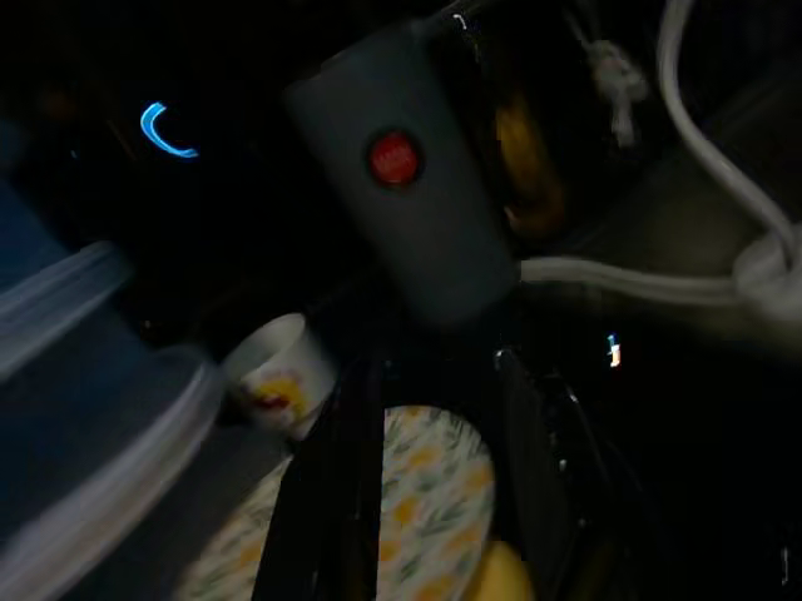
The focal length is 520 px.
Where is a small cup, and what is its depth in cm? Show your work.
Pixel: (282, 374)
Edges: (245, 406), (324, 355)
Apparent size = sqrt((324 - 245)^2 + (406 - 355)^2) = 94 px
Real size ≈ 7.3 cm
Distance = focal length * real size / apparent size = 520 * 7.3 / 94 = 40.4 cm
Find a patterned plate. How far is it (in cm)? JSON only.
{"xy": [439, 491], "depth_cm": 27.6}
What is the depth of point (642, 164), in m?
0.577
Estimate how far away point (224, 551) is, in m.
0.316
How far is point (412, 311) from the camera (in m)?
0.489
